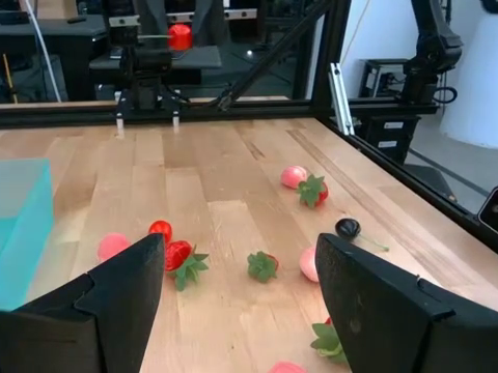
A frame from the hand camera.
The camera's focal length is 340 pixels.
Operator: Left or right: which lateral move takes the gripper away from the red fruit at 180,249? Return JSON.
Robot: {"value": "right"}
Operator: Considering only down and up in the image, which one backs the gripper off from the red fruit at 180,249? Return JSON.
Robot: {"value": "up"}
